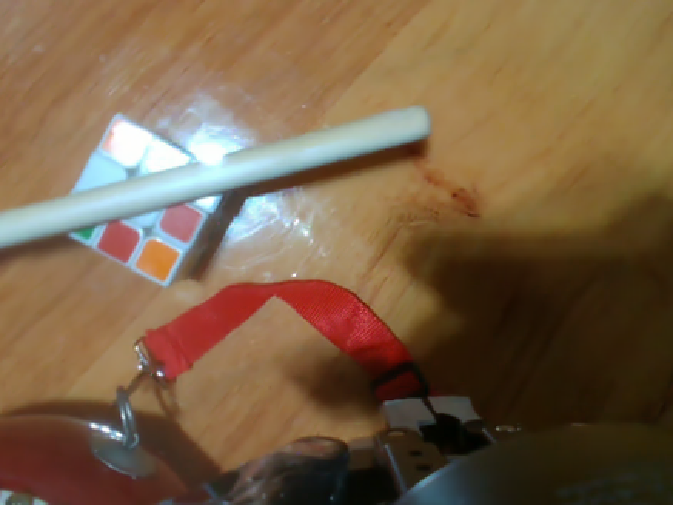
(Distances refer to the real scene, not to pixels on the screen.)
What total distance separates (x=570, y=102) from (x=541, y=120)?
17 mm

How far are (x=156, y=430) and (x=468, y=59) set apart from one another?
0.243m

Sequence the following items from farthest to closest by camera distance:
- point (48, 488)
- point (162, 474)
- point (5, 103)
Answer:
point (5, 103) → point (162, 474) → point (48, 488)

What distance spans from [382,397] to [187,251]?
126mm

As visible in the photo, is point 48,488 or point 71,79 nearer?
point 48,488

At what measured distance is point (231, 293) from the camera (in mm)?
341

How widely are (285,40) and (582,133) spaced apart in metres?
0.154

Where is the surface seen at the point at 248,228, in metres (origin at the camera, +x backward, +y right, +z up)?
(-0.348, -0.044, 0.012)

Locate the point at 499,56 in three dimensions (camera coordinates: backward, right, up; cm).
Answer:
(-35.0, 8.0, 9.7)

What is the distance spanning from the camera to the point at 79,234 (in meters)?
0.291

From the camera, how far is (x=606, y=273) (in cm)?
35.7

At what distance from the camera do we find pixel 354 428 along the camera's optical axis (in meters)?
0.354

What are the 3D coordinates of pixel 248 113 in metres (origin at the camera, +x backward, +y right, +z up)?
(-0.346, -0.044, 0.069)

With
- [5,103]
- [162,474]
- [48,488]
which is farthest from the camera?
[5,103]

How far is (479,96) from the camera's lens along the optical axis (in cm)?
35.0

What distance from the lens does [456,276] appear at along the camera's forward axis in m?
0.354

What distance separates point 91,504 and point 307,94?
0.686ft

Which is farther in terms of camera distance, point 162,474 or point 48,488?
point 162,474

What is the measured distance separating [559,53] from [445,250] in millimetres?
111

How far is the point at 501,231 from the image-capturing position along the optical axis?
35.4 centimetres

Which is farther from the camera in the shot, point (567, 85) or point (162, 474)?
point (567, 85)

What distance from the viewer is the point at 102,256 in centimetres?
34.6

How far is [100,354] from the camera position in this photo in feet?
1.141
